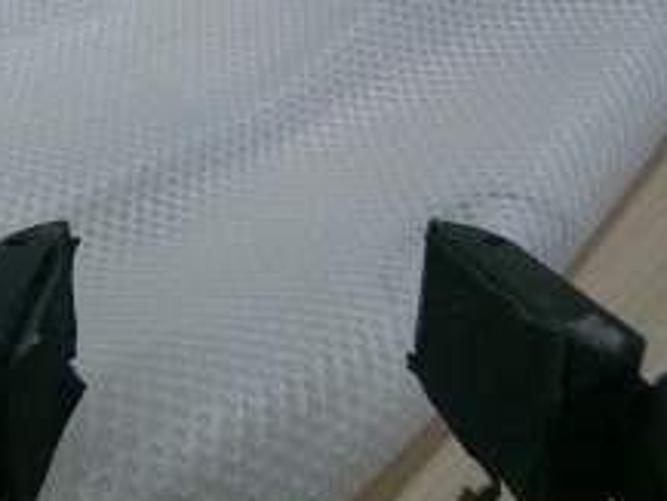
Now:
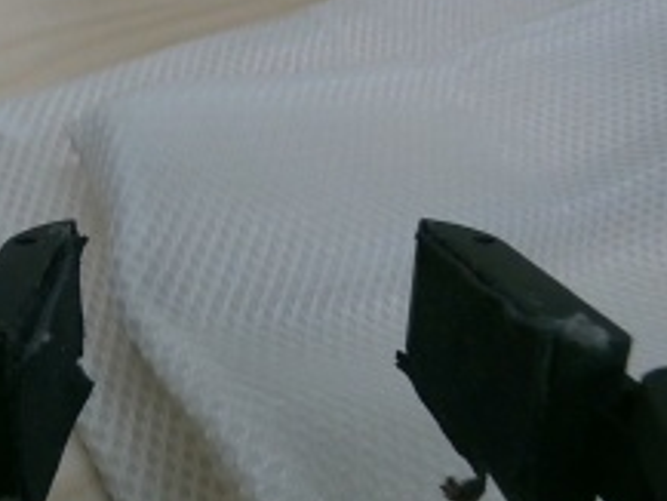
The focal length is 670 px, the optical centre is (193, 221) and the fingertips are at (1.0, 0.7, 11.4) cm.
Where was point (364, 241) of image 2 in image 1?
[16, 205]
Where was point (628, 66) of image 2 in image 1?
out of view
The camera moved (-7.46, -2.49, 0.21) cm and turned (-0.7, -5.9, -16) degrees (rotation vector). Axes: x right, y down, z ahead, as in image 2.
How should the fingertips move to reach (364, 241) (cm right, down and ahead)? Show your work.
Same point in image 1: (16, 205)
Lens distortion: small
Corrected for the turn = (16, 205) rotated by (0.7, 5.9, 16) degrees = (99, 160)
Disparity in x = 99 − 364 = -265 px
Pixels from centre = 99 − 193 = -94 px
Depth = (focal length × move right − pixels from centre × move ahead) ÷ disparity = (670 × (-7.46) − (-94) × 0.21) ÷ (-265) = (-4998.2 − (-19.74)) ÷ (-265) = -4978.46 ÷ (-265) = 18.8 cm
Right of the camera = (x − centre x) × depth ÷ focal length = (364 − 193) × 18.8 ÷ 670 = 4.8 cm
Down from the camera = (y − centre y) × depth ÷ focal length = (241 − 221) × 18.8 ÷ 670 = 0.6 cm
Offset = (right, down, depth) − fingertips = (4.8, 0.6, 18.8) − (1.0, 0.7, 11.4) = (3.8, -0.1, 7.4) cm
Would closing now pinch that exact spot? no
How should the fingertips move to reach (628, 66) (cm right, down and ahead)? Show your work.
Same point in image 1: out of view, so can't triangulate
Estimated depth ≈ 25.7 cm
Right of the camera ≈ 16.9 cm
Down from the camera ≈ -6.1 cm
Offset = (right, down, depth) − fingertips = (16.9, -6.1, 25.7) − (1.0, 0.7, 11.4) = (15.9, -6.8, 14.3) cm
Would closing now pinch that exact spot? no
